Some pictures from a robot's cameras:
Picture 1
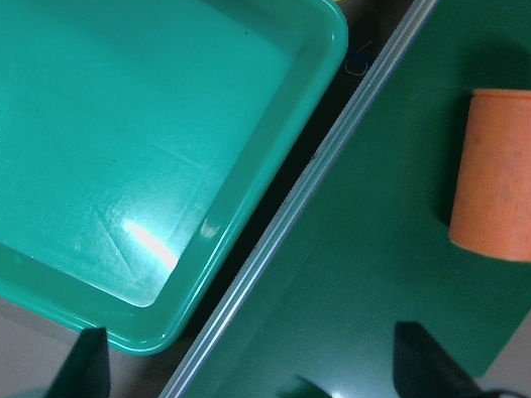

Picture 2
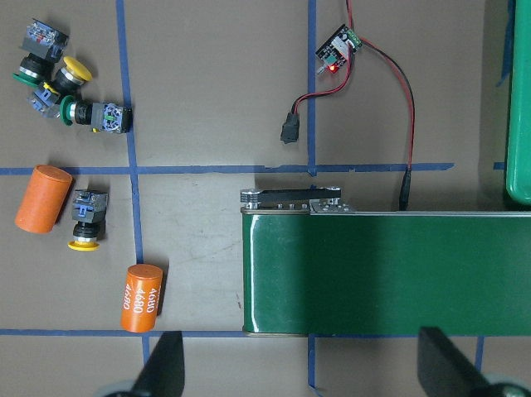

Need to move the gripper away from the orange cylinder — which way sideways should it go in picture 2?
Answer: right
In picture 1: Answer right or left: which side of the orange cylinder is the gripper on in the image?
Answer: left
